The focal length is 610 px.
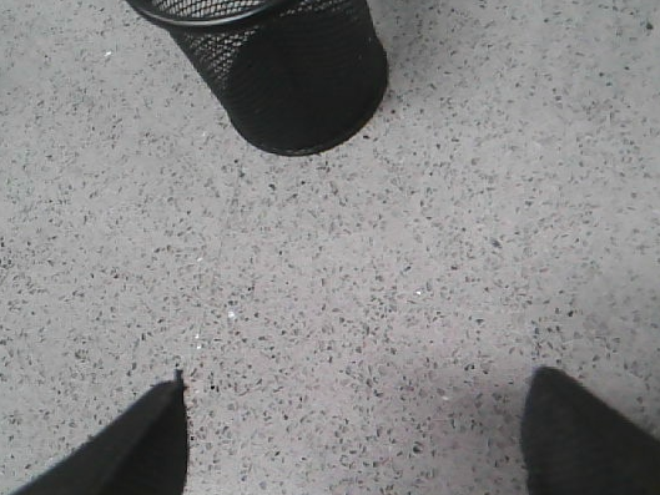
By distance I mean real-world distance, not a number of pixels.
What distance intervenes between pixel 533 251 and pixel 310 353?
0.101 m

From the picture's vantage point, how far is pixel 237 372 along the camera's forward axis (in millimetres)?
260

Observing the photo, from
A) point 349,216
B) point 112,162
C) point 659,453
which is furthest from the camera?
point 112,162

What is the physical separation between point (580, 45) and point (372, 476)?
0.675 feet

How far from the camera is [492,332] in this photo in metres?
0.238

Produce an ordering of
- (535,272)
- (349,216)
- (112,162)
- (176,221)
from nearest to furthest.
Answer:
(535,272)
(349,216)
(176,221)
(112,162)

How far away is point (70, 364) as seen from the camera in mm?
282

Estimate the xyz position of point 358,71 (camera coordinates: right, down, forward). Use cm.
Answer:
(1.2, -7.5, 26.1)

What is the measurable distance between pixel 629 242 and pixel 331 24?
5.58 inches

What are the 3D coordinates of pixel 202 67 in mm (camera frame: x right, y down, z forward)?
(-49, -69, 241)

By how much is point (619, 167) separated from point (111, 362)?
0.233m

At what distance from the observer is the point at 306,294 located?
10.40 inches

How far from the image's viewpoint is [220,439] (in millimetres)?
252

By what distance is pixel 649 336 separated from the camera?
8.76 inches

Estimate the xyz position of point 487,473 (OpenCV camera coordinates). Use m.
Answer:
(0.057, 0.083, 0.221)

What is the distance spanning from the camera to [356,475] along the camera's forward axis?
233mm

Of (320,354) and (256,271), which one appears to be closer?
(320,354)

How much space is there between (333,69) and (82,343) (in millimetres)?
166

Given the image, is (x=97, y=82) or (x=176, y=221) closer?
(x=176, y=221)

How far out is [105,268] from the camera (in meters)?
0.295

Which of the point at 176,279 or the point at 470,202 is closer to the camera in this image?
the point at 470,202

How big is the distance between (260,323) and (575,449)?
0.186m

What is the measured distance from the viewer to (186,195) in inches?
11.73
